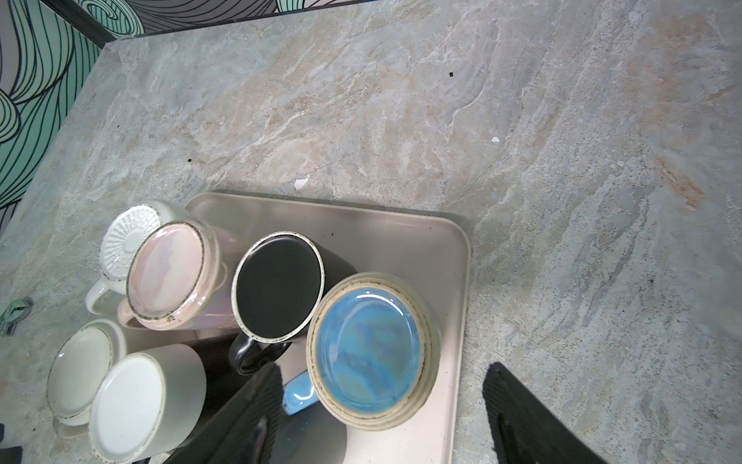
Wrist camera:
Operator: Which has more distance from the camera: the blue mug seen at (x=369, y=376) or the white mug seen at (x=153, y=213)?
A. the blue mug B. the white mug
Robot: B
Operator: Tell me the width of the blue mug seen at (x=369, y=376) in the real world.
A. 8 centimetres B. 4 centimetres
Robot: A
